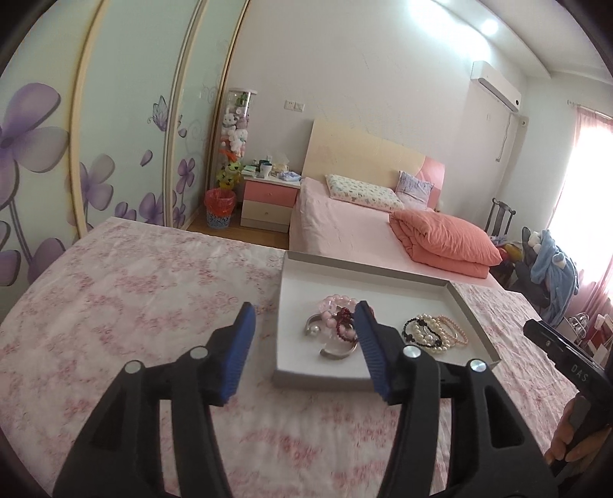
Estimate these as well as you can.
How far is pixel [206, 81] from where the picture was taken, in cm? 131.9
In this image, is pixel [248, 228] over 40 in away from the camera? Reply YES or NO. YES
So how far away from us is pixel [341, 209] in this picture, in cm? 161.6
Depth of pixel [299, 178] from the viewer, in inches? 79.9
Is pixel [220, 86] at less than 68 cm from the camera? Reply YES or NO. NO
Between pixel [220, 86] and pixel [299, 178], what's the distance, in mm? 1157
